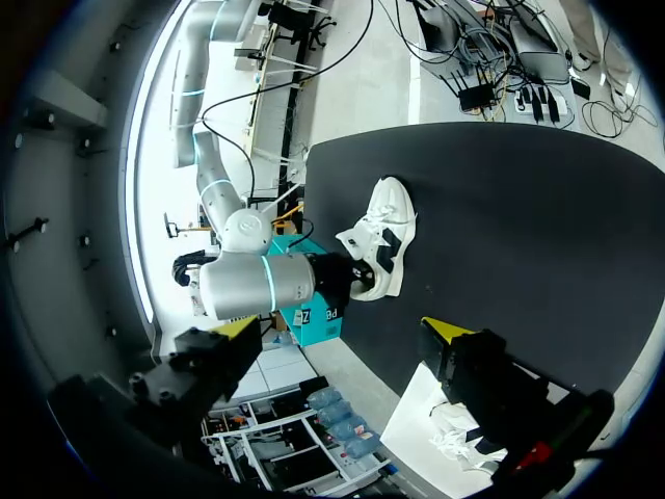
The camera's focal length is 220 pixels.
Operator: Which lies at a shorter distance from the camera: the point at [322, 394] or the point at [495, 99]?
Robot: the point at [495, 99]
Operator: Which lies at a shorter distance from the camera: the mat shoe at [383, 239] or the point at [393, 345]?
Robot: the mat shoe at [383, 239]
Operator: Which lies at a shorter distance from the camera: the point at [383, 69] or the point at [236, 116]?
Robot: the point at [383, 69]
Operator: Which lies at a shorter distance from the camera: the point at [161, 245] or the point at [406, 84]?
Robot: the point at [406, 84]
